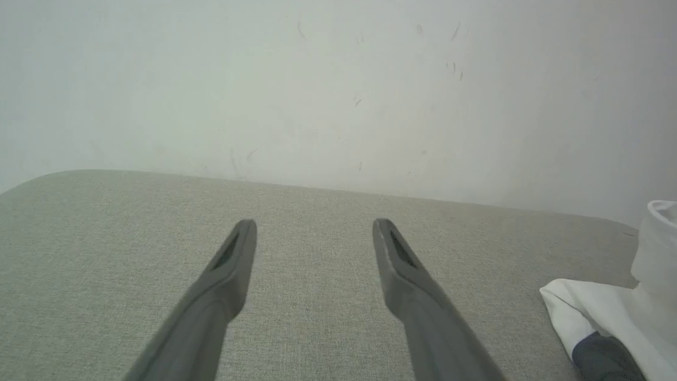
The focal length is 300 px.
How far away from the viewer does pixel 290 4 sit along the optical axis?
0.46 metres

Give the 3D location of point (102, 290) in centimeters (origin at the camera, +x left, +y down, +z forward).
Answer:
(19.7, 8.4, 23.6)

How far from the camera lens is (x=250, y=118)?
1.810ft

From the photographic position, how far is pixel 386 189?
652 mm

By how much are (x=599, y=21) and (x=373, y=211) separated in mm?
536

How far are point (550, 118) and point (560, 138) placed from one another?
0.06m

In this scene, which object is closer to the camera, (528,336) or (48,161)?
(528,336)

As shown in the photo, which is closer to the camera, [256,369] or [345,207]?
[256,369]

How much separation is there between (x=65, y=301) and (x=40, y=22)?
50.6 cm

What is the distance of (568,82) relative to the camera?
564 millimetres

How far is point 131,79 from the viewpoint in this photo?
50.0 centimetres

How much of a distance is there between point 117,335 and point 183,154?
43.7cm

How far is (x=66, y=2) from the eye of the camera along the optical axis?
16.86 inches

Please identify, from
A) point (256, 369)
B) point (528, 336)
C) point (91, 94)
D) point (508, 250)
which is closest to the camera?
point (256, 369)

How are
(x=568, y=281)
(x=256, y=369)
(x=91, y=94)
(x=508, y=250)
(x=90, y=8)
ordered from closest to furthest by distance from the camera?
(x=256, y=369) < (x=568, y=281) < (x=508, y=250) < (x=90, y=8) < (x=91, y=94)

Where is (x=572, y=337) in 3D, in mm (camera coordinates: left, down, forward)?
(-197, 124, 252)

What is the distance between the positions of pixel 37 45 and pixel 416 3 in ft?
2.10

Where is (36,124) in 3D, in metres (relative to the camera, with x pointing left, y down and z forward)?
(0.582, -0.127, 0.523)

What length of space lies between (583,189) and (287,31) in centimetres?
73.8

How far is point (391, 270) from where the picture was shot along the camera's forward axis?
0.08 m

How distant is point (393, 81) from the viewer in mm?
537

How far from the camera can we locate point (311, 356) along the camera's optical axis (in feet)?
0.71
